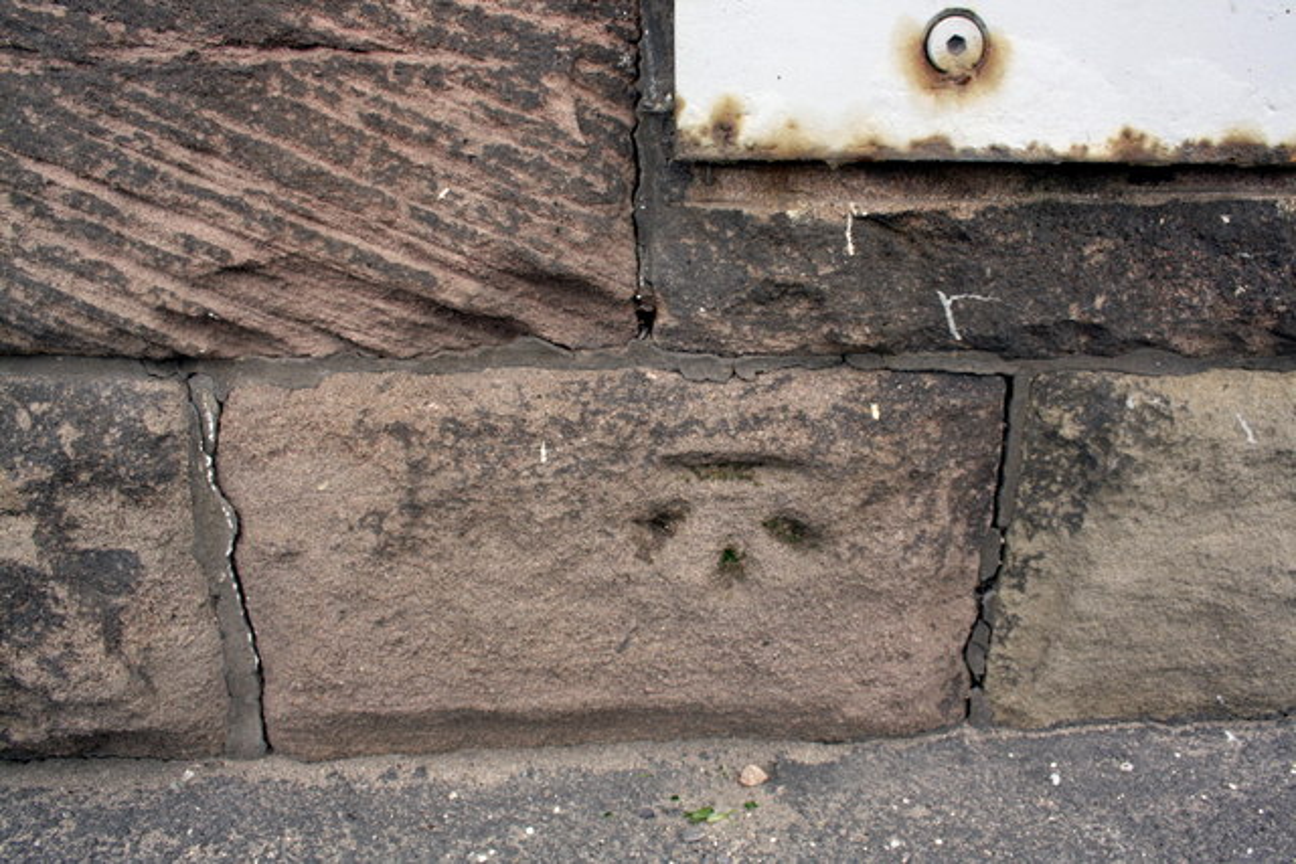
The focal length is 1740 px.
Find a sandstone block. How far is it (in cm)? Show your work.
Location: (608, 557)
Edge pixels: (237, 563), (979, 539)
Size in pixels = sqrt((979 - 237)^2 + (563 - 539)^2) = 742 px
Physical size ≈ 53.0 cm
Depth = focal length * physical size / size in pixels = 1740 * 53.0 / 742 = 124.3 cm
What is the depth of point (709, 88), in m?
1.12
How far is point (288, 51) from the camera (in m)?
1.13
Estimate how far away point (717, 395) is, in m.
1.21
